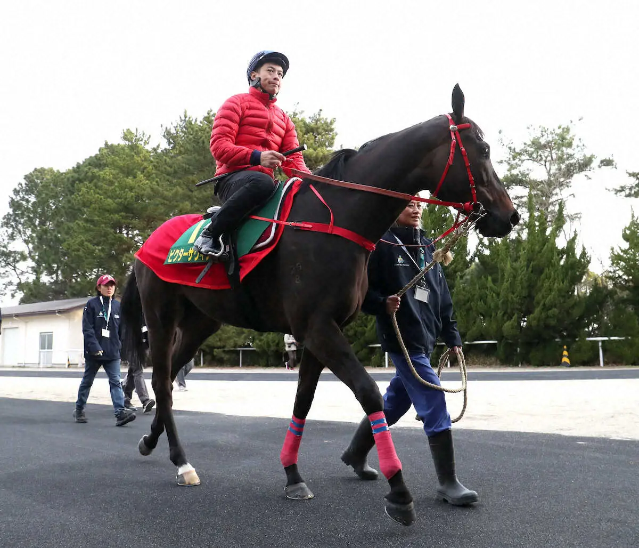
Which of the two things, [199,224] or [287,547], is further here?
[199,224]

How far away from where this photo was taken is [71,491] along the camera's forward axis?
4.03 metres

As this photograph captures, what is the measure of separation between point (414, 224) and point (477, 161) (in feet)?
3.01

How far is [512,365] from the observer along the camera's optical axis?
2139 cm

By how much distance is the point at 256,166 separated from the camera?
13.7 ft

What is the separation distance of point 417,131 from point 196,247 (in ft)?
5.42

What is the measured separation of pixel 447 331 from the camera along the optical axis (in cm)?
437

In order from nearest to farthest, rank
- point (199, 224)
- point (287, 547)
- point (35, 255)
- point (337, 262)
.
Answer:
point (287, 547) → point (337, 262) → point (199, 224) → point (35, 255)

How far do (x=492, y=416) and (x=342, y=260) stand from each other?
217 inches

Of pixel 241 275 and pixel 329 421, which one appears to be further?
pixel 329 421

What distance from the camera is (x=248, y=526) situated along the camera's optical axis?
3180mm

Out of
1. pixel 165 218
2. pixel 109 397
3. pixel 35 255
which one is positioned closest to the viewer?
pixel 109 397

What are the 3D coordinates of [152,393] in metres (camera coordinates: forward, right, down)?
(12.75, -3.57, 2.54)

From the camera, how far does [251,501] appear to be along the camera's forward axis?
3734 millimetres

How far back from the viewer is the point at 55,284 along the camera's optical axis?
1965 inches

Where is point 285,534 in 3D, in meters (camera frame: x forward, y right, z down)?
(3.04, -0.17, 1.32)

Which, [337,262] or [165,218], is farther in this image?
[165,218]

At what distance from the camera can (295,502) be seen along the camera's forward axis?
3.70 m

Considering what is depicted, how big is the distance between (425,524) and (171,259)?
2.55 m

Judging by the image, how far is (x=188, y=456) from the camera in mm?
5430

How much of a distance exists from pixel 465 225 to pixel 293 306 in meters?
1.14

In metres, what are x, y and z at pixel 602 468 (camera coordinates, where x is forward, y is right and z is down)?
(4.60, 2.17, 1.49)

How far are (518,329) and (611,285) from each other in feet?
15.4
